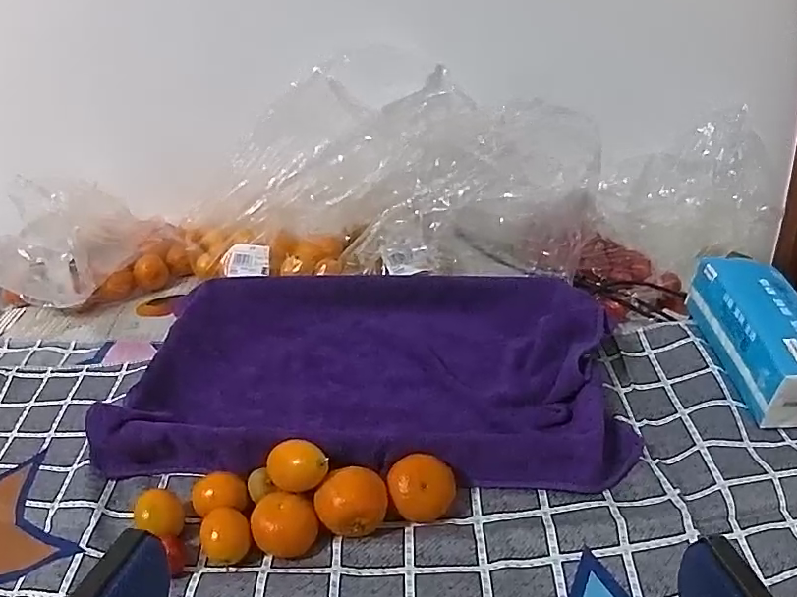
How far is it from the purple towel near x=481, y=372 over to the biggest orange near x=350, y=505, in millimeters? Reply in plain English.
The straight-line distance between the purple towel near x=481, y=372 and the biggest orange near x=350, y=505 is 172 mm.
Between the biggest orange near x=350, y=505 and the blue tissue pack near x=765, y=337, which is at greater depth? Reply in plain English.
Of the two, the biggest orange near x=350, y=505 and the blue tissue pack near x=765, y=337, the farther is the blue tissue pack.
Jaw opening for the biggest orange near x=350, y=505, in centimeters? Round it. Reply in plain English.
Width-wise, the biggest orange near x=350, y=505 comes in at 4 cm.
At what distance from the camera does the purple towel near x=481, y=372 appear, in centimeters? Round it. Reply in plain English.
Measured from the camera, the purple towel near x=481, y=372 is 47 cm away.
